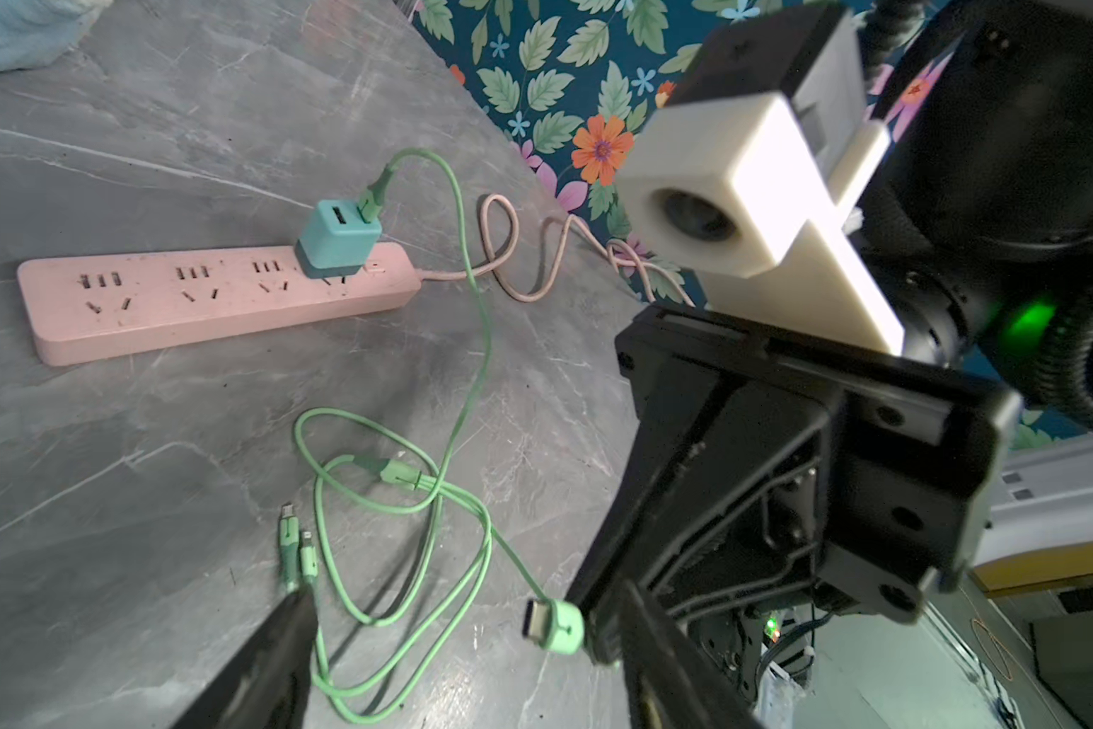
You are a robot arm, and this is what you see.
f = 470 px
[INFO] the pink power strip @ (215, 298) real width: 5.0 cm
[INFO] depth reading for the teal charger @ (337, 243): 29.3 cm
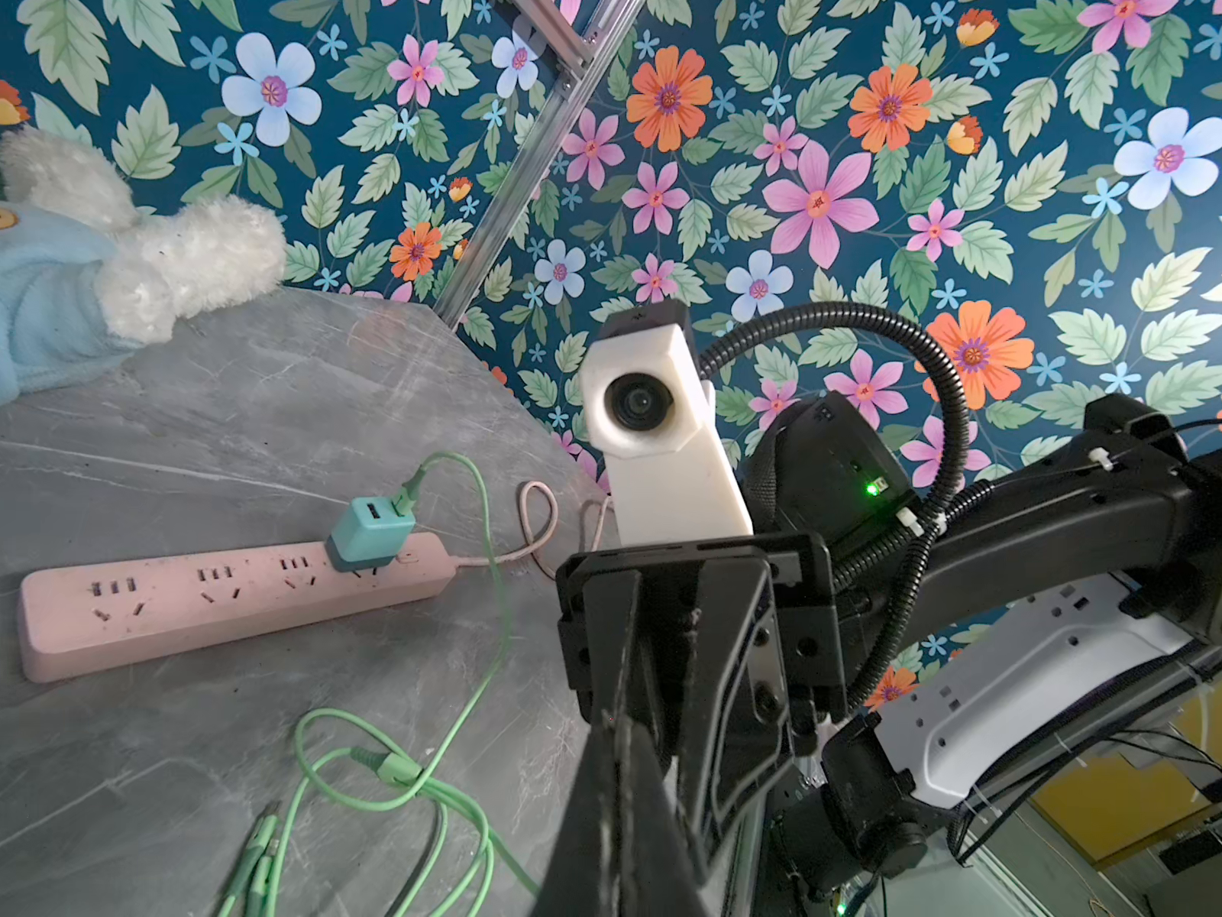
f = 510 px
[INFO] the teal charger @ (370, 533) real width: 4.5 cm
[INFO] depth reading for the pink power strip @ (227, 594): 28.8 cm
